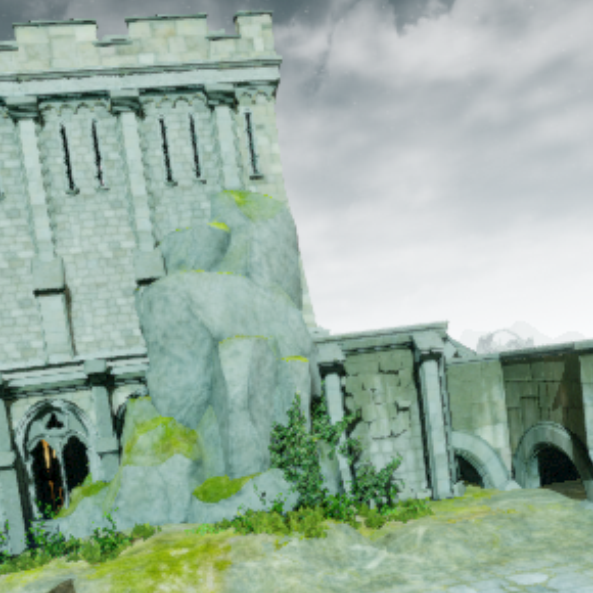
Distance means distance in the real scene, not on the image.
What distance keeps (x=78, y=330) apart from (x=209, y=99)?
28.5 feet

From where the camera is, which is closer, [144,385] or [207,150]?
[144,385]

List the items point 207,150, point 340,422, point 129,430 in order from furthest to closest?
point 207,150, point 340,422, point 129,430

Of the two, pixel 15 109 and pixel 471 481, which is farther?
pixel 471 481

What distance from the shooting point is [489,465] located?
23190mm

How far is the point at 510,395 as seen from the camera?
23.5 meters

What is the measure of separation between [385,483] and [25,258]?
1409 cm

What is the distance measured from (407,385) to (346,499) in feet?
16.2

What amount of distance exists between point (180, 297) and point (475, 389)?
11010 mm

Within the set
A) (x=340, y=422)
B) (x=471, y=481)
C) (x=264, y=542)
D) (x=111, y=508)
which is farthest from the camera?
(x=471, y=481)

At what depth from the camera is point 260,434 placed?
1901cm

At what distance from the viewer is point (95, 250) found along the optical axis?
2183cm

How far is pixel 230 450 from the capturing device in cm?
1893

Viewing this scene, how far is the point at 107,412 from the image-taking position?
2060 centimetres

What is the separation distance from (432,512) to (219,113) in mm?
14809

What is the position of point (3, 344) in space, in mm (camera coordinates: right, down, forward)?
(-9388, 1582, 20527)

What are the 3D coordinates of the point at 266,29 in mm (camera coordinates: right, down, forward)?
(-1087, -8529, 24128)

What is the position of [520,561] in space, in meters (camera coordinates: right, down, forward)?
(5.34, 6.31, 14.93)

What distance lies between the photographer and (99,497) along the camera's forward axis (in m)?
19.6

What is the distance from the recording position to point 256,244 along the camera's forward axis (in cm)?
2167

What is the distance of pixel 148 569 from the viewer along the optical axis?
1457 cm

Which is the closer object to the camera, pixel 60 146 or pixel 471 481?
pixel 60 146

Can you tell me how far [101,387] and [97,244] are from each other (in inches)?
185
